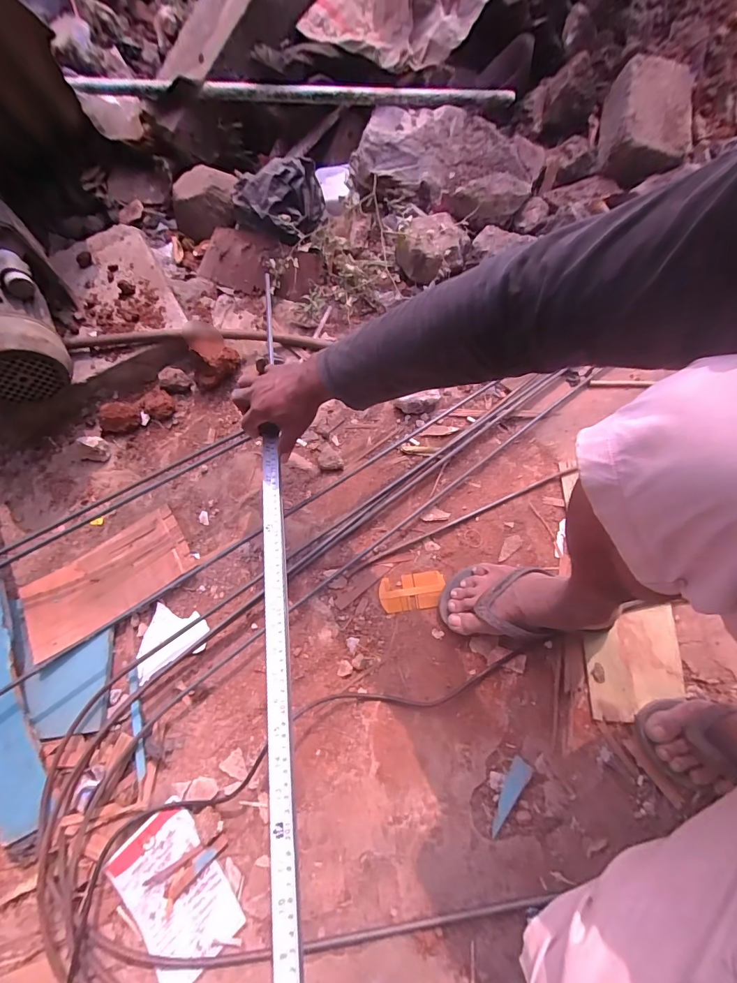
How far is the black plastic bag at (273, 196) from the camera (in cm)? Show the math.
Edges: (232, 197), (323, 197)
Actual size ≈ 19.0 cm
Size in pixels = 323 - 232 = 91 px
Focal length ≈ 390 px
Distance = focal length × actual size / size in pixels = 390 × 19.0 / 91 = 81.4 cm
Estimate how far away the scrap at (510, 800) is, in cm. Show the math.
Edges: (529, 764), (492, 837)
Actual size ≈ 10.9 cm
Size in pixels = √((529 - 492)² + (837 - 764)²) = 82 px
Distance = focal length × actual size / size in pixels = 390 × 10.9 / 82 = 51.8 cm
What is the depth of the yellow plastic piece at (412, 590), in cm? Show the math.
Edges: (378, 596), (444, 586)
Actual size ≈ 10.7 cm
Size in pixels = √((444 - 378)² + (596 - 586)²) = 67 px
Distance = focal length × actual size / size in pixels = 390 × 10.7 / 67 = 62.3 cm
